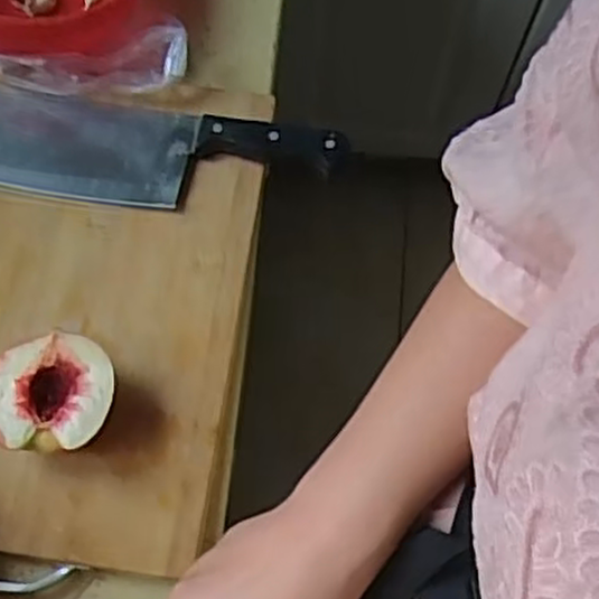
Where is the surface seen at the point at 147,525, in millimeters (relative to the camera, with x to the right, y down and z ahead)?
(-90, 134, 484)

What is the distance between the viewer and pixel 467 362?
0.349 metres

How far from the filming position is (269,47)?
2.106 ft

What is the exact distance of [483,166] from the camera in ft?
1.087

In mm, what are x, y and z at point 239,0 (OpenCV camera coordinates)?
(-46, -223, 644)

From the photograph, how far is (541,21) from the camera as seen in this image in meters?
1.224

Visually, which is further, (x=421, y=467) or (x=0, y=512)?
(x=0, y=512)

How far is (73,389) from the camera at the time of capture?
485 mm

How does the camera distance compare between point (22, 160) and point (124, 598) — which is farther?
point (22, 160)

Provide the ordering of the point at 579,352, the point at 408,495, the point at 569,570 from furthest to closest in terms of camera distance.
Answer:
1. the point at 408,495
2. the point at 579,352
3. the point at 569,570

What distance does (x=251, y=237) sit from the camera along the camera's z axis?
575mm

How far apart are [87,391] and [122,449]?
5.0cm

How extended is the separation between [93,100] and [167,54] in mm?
61

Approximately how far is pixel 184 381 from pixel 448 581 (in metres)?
0.249

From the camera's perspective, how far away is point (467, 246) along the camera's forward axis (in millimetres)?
358

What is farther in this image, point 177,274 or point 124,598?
point 177,274

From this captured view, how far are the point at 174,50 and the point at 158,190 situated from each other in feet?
0.319

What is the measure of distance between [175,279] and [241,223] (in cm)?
6.1

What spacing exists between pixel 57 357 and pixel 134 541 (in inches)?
4.66

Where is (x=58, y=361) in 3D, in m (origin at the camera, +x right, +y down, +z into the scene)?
(-0.144, 0.037, 0.490)

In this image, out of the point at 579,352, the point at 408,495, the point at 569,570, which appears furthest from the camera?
the point at 408,495

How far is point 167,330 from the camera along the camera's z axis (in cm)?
53.9

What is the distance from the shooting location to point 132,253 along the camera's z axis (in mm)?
559
